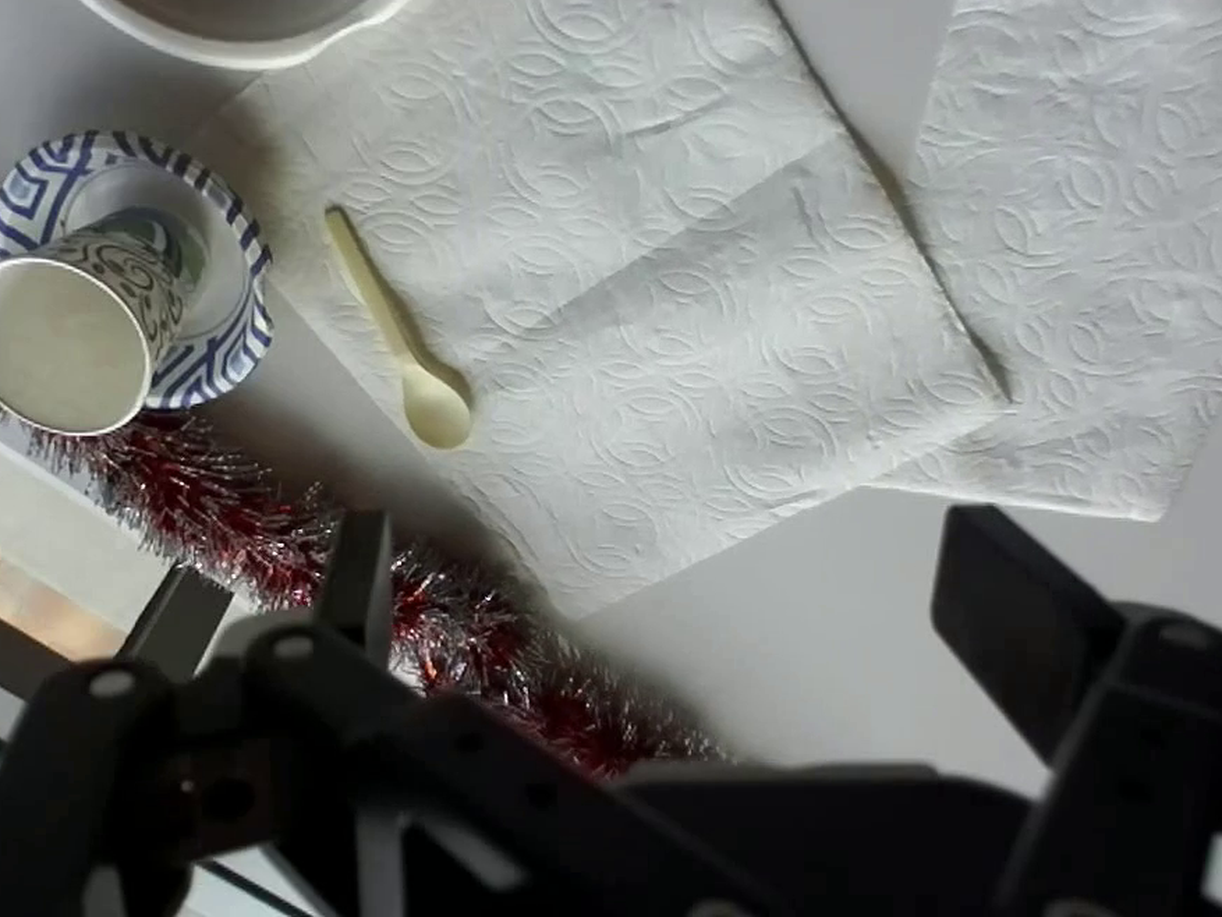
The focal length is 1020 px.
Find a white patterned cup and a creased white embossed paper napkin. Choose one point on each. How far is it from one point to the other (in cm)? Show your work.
White patterned cup: at (70, 312), depth ≈ 44.5 cm
Creased white embossed paper napkin: at (571, 138), depth ≈ 48.4 cm
Difference across the image ≈ 23.8 cm
Depth difference = 48.4 − 44.5 = 3.9 cm
Straight-line distance = √(difference across the image² + depth difference²) = √(23.8² + 3.9²) = 24.1 cm
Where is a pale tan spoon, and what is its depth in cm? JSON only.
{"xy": [435, 392], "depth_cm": 55.9}
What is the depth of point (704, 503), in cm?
58.0
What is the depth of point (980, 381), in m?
0.52
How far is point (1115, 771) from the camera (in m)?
0.09
